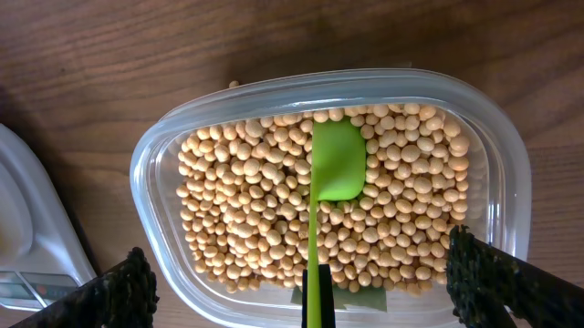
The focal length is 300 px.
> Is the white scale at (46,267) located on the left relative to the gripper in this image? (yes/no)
Yes.
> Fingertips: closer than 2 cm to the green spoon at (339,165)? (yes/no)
No.
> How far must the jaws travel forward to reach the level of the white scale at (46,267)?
132 mm.
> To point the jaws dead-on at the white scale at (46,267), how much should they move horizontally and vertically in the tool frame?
225 mm left / 129 mm down.
